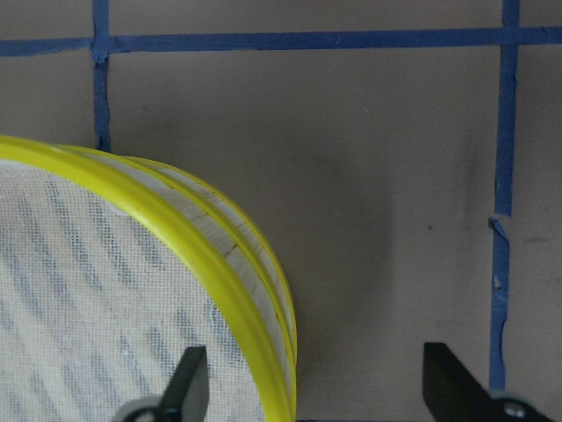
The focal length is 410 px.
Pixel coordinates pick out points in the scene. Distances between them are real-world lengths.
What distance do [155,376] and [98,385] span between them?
0.032 m

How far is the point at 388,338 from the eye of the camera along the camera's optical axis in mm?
249

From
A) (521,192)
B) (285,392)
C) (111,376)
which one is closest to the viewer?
(285,392)

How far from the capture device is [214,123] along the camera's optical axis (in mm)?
244

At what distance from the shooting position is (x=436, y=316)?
24.7cm

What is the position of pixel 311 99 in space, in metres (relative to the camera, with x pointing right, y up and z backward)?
(0.017, 0.065, -0.241)

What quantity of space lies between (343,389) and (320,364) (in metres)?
0.021

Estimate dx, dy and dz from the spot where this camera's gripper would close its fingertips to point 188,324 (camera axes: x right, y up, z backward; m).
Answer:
(-0.052, 0.009, -0.015)

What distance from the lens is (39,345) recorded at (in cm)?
19.3

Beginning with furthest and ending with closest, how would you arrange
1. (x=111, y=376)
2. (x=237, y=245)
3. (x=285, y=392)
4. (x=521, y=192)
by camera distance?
(x=521, y=192) > (x=111, y=376) > (x=237, y=245) > (x=285, y=392)

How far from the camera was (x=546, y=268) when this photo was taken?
0.242 metres

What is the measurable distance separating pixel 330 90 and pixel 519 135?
0.113 metres

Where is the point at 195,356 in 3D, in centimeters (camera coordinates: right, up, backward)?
(-3.0, -5.0, -14.0)

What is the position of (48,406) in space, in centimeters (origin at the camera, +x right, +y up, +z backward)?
(-11.3, -9.4, -19.6)

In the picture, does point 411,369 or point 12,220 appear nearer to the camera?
point 12,220

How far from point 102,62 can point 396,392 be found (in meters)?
0.269

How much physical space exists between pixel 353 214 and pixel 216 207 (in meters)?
0.087

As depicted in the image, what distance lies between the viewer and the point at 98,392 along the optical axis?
19.5cm

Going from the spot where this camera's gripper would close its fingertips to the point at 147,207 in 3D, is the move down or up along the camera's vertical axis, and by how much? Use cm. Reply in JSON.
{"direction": "up", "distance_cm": 5.9}

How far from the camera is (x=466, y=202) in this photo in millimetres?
241

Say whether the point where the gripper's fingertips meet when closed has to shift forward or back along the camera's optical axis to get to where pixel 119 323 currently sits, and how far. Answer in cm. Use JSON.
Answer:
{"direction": "forward", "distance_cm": 2.9}

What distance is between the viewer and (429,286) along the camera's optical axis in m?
0.246

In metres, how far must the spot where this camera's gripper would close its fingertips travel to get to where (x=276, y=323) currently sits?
0.019

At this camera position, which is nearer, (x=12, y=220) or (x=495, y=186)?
(x=12, y=220)

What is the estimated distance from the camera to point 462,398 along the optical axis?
114 mm

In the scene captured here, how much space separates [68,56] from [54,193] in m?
0.119

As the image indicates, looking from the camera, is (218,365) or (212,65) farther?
(212,65)
